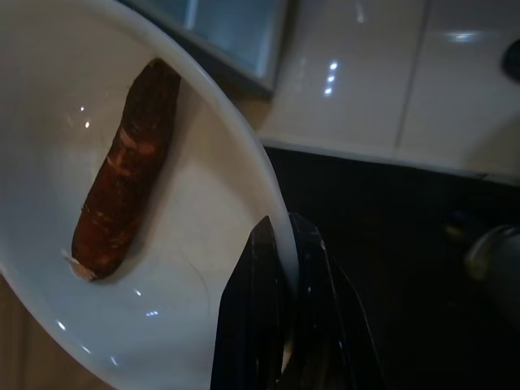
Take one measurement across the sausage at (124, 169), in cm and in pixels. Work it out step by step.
Actual size: about 2.0 cm
Opposite edges: (104, 161), (154, 181)
Size in the image = sqrt((154 - 104)^2 + (181 - 161)^2) = 54 px
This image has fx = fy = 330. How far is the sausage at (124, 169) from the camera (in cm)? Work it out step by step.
Depth = focal length * actual size / size in the image = 330 * 2.0 / 54 = 12.2 cm
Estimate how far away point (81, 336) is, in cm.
14.6
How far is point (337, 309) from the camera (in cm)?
6.6
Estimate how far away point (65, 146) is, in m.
0.145
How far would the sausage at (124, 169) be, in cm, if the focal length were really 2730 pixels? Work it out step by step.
Depth = focal length * actual size / size in the image = 2730 * 2.0 / 54 = 101.1 cm
